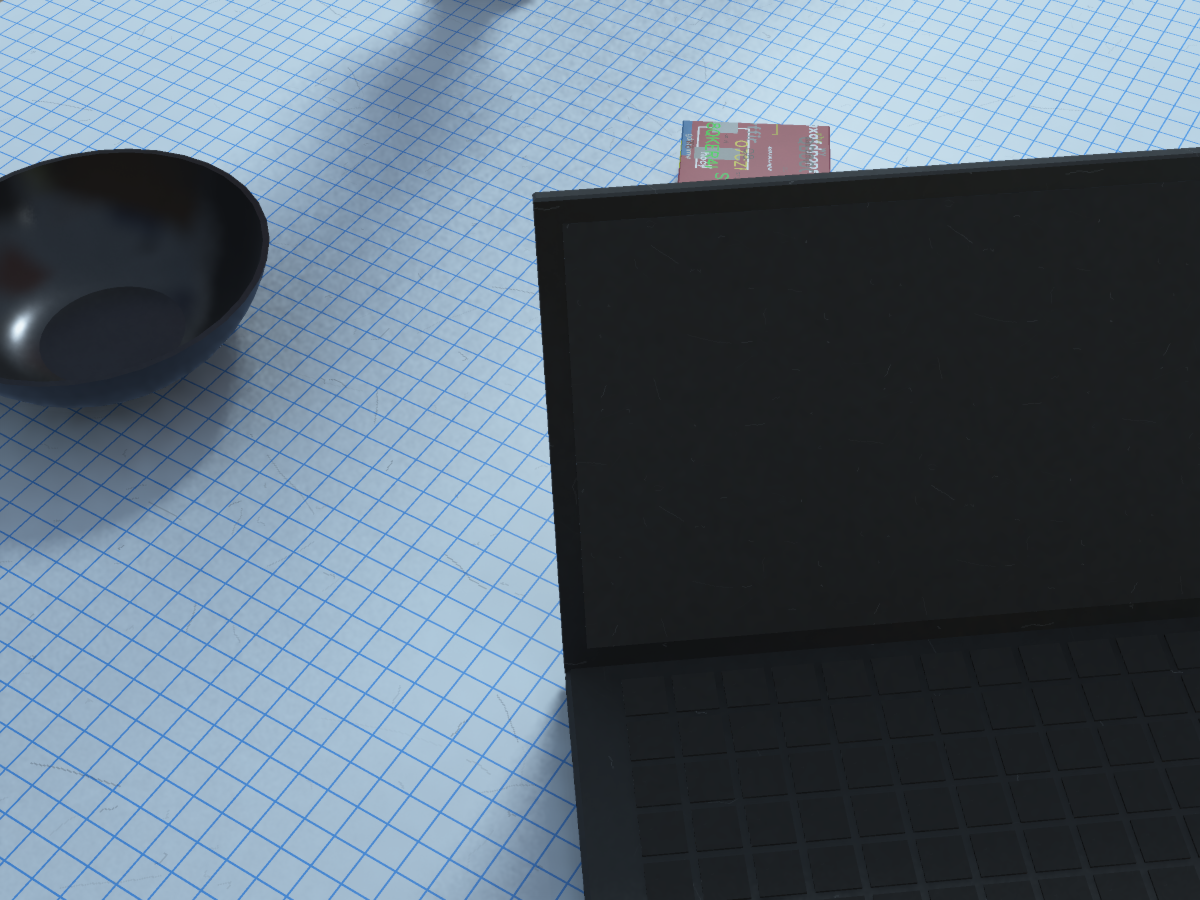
Give me the depth of the bowl at column 121, row 273.
Answer: approximately 76.2 cm
90 cm — is pixel column 197, row 461 closer than that to the camera?
Answer: yep
Tell me how far it is between the bowl at column 121, row 273 and pixel column 853, row 515.
Answer: approximately 39.3 cm
Range to pixel column 1037, row 210?
Answer: approximately 52.2 cm
How far do you reckon pixel column 1010, row 504 is from pixel column 1037, row 210?
Answer: approximately 11.3 cm
In this image, is pixel column 713, row 384 over 40 cm away from the camera?
Answer: yep
Which is closer to where the photo was taken from, pixel column 538, row 529 or pixel column 1111, row 888?
Answer: pixel column 1111, row 888
How far from the camera would you say pixel column 853, row 515 is?
Answer: approximately 57.1 cm
